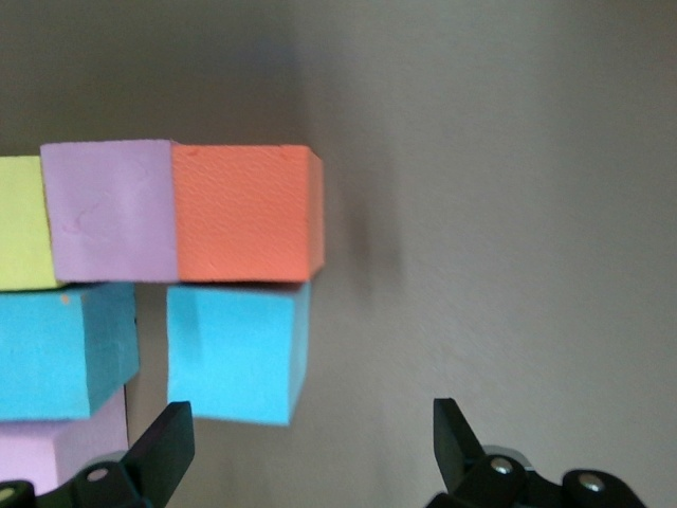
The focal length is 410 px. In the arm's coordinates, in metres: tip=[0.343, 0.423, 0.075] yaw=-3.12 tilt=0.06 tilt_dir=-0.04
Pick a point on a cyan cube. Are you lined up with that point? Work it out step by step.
Cyan cube: pixel (238, 338)
Where the gripper would land: (329, 340)
Error right in the image ≈ -0.037 m
Error up in the image ≈ 0.021 m
Image right, in the arm's axes = (cos(yaw), sin(yaw)) = (cos(-3.12), sin(-3.12)) = (-1.000, -0.022)
Image up, in the arm's axes = (-sin(yaw), cos(yaw)) = (0.022, -1.000)
Move = error right × image right + error up × image up = -0.037 × (-1.000, -0.022) + 0.021 × (0.022, -1.000) = (0.037, -0.020) m
Goal = tip + move = (0.343, 0.423) + (0.037, -0.020) = (0.380, 0.403) m
Distance to move = √(0.037² + (-0.020)²) = 0.042 m
Lined up (within 0.02 m)? 0.042 ≥ 0.02, so no
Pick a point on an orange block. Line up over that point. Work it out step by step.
Orange block: pixel (250, 217)
Where the gripper would land: (329, 340)
Error right in the image ≈ -0.028 m
Error up in the image ≈ 0.075 m
Image right, in the arm's axes = (cos(yaw), sin(yaw)) = (cos(-3.12), sin(-3.12)) = (-1.000, -0.022)
Image up, in the arm's axes = (-sin(yaw), cos(yaw)) = (0.022, -1.000)
Move = error right × image right + error up × image up = -0.028 × (-1.000, -0.022) + 0.075 × (0.022, -1.000) = (0.030, -0.074) m
Goal = tip + move = (0.343, 0.423) + (0.030, -0.074) = (0.373, 0.349) m
Distance to move = √(0.030² + (-0.074)²) = 0.080 m
Lined up before the move (within 0.02 m)? 0.080 ≥ 0.02, so no
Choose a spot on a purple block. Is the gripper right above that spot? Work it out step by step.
Purple block: pixel (109, 189)
Where the gripper would land: (329, 340)
Error right in the image ≈ -0.092 m
Error up in the image ≈ 0.087 m
Image right, in the arm's axes = (cos(yaw), sin(yaw)) = (cos(-3.12), sin(-3.12)) = (-1.000, -0.022)
Image up, in the arm's axes = (-sin(yaw), cos(yaw)) = (0.022, -1.000)
Move = error right × image right + error up × image up = -0.092 × (-1.000, -0.022) + 0.087 × (0.022, -1.000) = (0.094, -0.085) m
Goal = tip + move = (0.343, 0.423) + (0.094, -0.085) = (0.437, 0.338) m
Distance to move = √(0.094² + (-0.085)²) = 0.127 m
Lined up (within 0.02 m)? 0.127 ≥ 0.02, so no
